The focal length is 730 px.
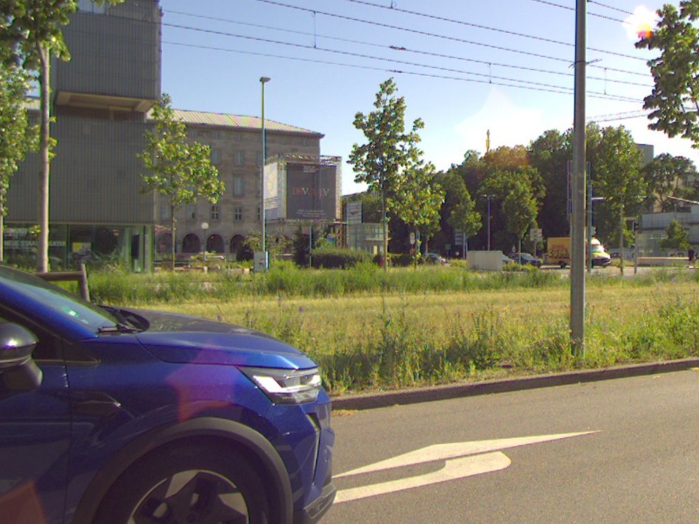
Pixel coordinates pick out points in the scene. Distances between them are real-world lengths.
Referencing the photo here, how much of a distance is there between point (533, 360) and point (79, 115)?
105 feet

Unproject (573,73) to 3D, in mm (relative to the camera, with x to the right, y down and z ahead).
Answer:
(2679, -2171, 8472)

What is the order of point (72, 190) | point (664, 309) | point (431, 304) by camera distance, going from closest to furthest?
1. point (664, 309)
2. point (431, 304)
3. point (72, 190)

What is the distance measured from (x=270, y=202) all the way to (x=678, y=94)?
155 feet

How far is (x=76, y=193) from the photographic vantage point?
116 feet

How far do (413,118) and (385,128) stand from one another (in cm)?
104

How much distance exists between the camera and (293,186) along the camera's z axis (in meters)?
57.1

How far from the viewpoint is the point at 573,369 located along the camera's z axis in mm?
7472

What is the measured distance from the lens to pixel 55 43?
6.92 m

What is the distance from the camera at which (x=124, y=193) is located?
36.1m

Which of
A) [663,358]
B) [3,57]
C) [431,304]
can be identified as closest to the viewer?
[3,57]

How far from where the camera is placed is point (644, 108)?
11.3 metres

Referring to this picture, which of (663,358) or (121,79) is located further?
(121,79)

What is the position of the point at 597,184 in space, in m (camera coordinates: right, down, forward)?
(9.23, -2.76, 26.40)

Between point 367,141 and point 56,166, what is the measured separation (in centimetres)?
2008

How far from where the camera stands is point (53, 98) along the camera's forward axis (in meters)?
37.8

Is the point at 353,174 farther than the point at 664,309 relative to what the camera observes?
Yes

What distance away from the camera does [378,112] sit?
67.8 ft

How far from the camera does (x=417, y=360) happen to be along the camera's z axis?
7728mm

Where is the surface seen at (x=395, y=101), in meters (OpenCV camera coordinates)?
(1.33, -4.38, 20.41)

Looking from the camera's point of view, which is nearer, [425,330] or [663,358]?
[663,358]

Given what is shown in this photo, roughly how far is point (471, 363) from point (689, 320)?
14.0ft

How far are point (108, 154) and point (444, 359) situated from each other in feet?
103
